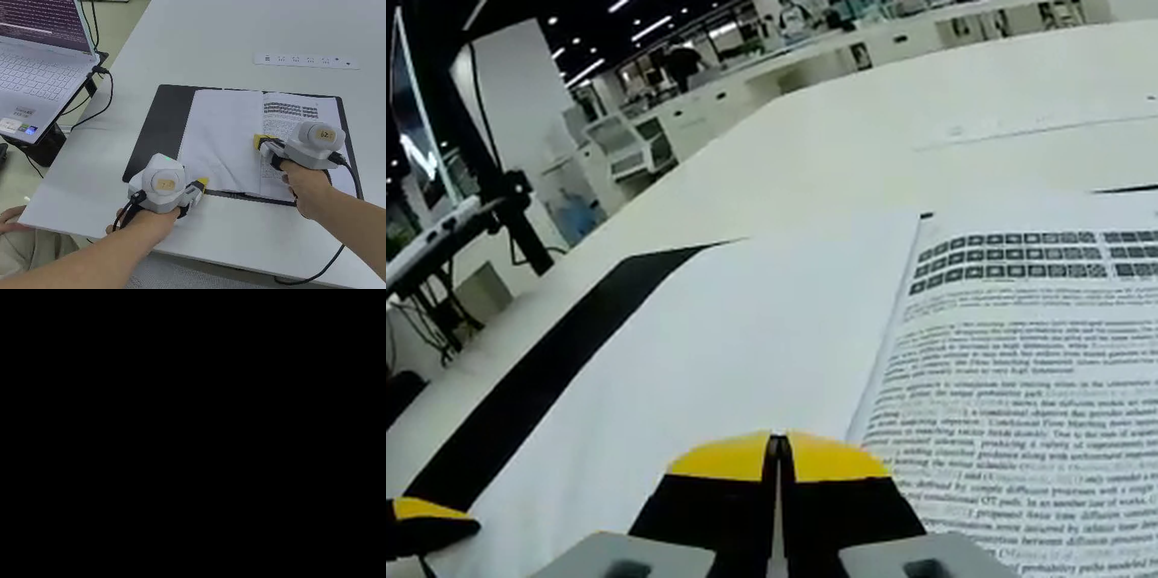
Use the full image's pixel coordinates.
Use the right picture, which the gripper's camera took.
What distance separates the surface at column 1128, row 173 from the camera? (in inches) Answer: 7.4 inches.
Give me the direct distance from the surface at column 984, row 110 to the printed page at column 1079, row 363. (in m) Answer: 0.344 meters.
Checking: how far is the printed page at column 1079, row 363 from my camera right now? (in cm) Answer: 11.4 centimeters.
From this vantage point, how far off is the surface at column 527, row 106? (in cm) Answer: 374.9 centimeters.
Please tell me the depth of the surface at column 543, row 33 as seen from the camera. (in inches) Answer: 151.2 inches.
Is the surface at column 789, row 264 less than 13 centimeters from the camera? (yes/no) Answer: No.
